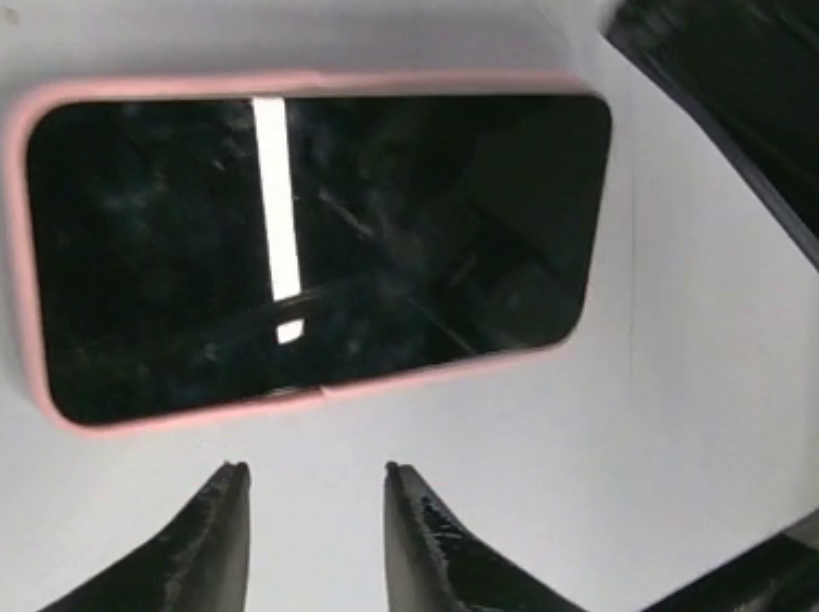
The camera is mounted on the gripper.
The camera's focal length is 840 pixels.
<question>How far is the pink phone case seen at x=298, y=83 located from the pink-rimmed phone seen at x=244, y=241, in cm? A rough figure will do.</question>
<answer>It's about 4 cm.</answer>
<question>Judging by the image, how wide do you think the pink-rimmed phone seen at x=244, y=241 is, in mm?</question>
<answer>Just about 77 mm.</answer>
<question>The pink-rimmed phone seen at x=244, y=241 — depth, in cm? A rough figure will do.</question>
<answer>Roughly 19 cm from the viewpoint.</answer>
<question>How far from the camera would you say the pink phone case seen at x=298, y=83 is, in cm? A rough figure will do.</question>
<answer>Roughly 19 cm.</answer>
